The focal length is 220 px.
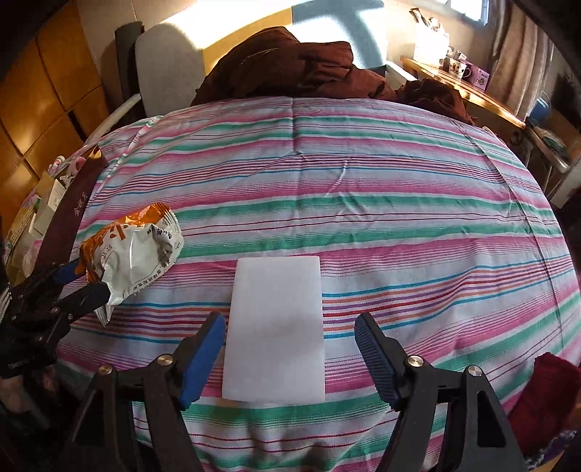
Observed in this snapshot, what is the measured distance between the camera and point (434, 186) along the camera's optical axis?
218mm

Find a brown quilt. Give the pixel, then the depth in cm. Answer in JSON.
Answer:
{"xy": [298, 69], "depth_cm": 27.9}

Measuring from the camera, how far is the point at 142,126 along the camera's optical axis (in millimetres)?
350

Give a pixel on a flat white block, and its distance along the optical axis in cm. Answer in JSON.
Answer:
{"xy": [276, 327], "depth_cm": 12.8}

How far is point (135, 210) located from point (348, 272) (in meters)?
0.24

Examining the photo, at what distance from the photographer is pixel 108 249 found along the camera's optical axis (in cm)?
12.7

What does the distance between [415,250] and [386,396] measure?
0.15 metres

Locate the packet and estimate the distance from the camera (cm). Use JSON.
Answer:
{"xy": [134, 251], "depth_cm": 14.1}

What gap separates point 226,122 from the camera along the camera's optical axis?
0.963 feet

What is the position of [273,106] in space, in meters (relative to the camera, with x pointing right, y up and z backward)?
(-0.027, 0.251, -0.318)

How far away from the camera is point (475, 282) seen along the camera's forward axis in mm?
152

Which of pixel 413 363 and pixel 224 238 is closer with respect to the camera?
pixel 413 363

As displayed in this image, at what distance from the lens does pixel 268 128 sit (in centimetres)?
28.4

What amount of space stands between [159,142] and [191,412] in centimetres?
37.4

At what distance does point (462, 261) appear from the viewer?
0.17 meters

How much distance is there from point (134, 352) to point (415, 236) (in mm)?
266

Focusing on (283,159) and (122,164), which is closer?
(283,159)

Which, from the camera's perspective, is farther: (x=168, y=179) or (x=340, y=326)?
(x=168, y=179)

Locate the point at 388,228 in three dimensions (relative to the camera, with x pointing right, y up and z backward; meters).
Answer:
(0.090, 0.024, -0.189)

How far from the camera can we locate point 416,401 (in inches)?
1.91
